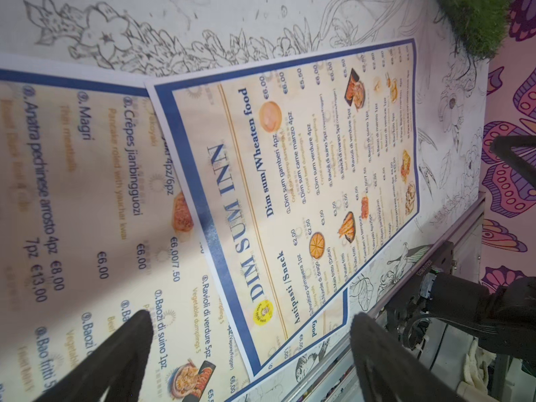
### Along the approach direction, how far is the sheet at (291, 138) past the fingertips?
roughly 109mm

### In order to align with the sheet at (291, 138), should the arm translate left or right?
right

